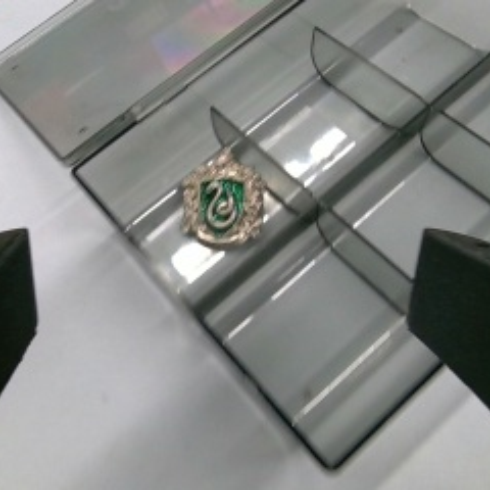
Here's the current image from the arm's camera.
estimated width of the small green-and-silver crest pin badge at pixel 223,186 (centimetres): 3
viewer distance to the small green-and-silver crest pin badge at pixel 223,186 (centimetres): 19
